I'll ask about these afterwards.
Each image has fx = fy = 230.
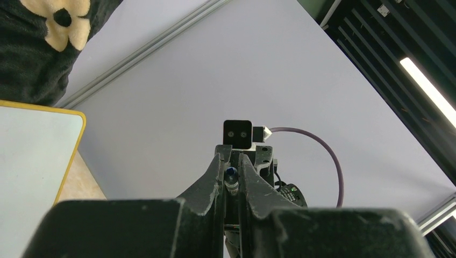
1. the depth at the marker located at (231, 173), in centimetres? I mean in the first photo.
12.8 cm
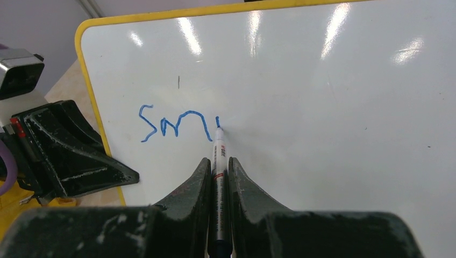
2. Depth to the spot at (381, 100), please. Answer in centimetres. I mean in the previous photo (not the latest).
81.3 cm
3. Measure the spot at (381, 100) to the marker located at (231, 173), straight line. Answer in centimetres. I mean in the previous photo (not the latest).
87.4 cm
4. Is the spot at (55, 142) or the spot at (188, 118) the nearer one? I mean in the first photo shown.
the spot at (55, 142)
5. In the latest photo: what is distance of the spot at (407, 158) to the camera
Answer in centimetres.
17.0 cm
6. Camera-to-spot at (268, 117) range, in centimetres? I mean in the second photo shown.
19.1 cm
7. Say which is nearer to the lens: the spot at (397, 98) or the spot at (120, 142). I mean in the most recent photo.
the spot at (397, 98)
